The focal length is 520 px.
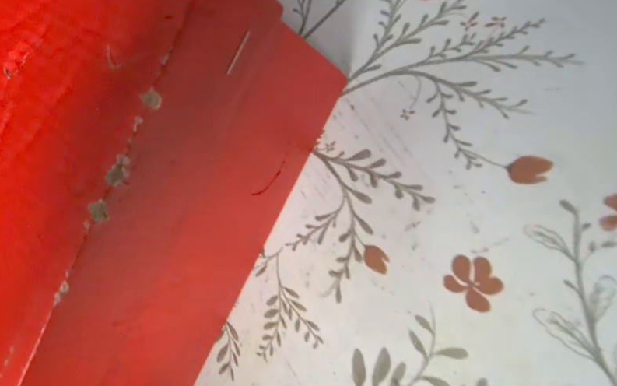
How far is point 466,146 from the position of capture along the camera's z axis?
213 millimetres

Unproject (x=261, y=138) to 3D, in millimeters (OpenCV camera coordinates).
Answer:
(-17, -18, 183)

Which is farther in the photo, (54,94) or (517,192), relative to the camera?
(517,192)

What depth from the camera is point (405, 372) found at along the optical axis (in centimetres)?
21.5

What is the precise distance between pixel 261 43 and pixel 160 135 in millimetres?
42

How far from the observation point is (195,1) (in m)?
0.116

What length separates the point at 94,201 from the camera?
0.394 ft

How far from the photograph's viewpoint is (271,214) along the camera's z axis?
8.77 inches

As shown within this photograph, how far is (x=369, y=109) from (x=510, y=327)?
84mm

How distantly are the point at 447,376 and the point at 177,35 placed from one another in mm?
150

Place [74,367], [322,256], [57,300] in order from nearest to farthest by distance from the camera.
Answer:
[57,300]
[74,367]
[322,256]

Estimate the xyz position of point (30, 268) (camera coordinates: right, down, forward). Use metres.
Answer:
(-0.073, 0.020, 0.127)

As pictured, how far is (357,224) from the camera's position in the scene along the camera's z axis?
224mm

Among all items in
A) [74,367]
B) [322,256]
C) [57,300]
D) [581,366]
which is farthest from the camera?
[322,256]

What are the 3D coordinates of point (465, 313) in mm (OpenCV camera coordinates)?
(49, 37, 210)

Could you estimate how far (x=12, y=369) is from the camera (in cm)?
12.9

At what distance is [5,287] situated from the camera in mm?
130

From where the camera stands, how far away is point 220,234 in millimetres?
190

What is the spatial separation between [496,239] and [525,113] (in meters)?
0.041

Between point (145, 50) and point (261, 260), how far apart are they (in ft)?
0.431

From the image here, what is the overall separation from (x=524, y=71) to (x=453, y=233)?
0.187ft

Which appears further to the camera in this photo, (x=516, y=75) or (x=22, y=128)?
(x=516, y=75)

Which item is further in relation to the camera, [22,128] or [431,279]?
[431,279]
